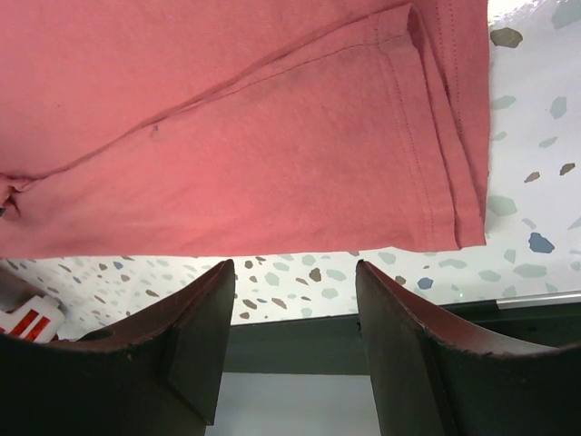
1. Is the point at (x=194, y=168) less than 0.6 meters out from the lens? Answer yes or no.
Yes
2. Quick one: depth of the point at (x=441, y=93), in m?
Approx. 0.183 meters
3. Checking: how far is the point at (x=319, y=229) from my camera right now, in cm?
Approx. 27.7 centimeters
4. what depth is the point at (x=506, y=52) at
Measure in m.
Approx. 0.165 meters
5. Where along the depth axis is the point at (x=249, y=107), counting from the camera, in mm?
Approx. 225 millimeters
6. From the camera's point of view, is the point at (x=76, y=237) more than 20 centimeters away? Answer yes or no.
Yes
